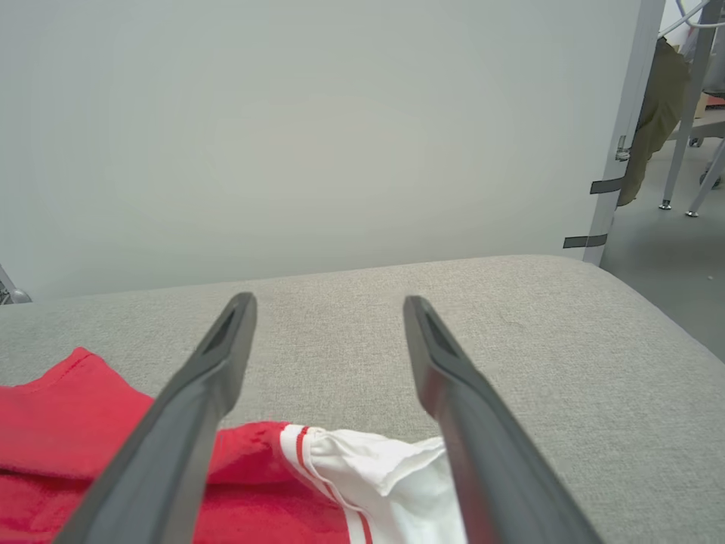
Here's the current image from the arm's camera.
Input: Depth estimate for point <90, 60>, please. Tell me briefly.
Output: Looking through the camera, point <90, 60> is about 50.3 centimeters away.
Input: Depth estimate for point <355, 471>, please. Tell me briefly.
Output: Looking through the camera, point <355, 471> is about 18.2 centimeters away.
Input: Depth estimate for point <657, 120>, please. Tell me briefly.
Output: Looking through the camera, point <657, 120> is about 90.9 centimeters away.
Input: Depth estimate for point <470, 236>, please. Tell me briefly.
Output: Looking through the camera, point <470, 236> is about 65.1 centimeters away.
